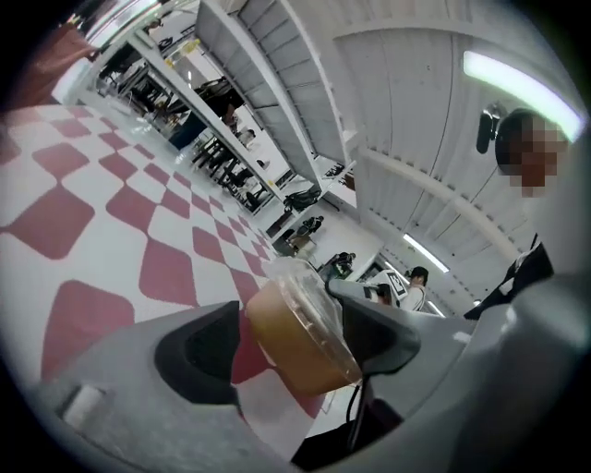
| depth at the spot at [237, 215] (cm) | 55.9 |
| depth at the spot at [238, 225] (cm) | 48.1 |
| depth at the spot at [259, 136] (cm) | 593.0 |
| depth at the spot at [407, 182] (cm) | 214.3 |
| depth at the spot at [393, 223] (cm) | 351.8 |
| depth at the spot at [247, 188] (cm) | 381.8 |
